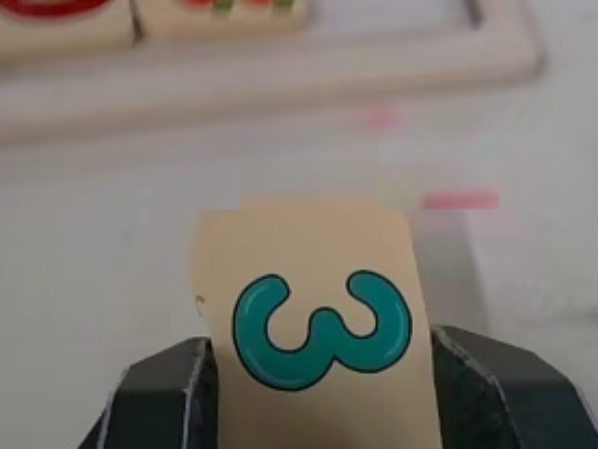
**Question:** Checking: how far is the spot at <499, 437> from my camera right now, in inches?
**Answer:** 3.0 inches.

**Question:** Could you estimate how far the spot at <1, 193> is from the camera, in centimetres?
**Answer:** 13.2 centimetres.

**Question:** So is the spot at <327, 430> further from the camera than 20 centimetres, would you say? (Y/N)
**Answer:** N.

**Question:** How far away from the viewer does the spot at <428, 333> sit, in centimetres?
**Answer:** 10.2 centimetres.

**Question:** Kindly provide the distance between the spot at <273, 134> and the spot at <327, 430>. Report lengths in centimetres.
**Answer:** 5.9 centimetres.

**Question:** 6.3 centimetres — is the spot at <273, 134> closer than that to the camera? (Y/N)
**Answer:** N.

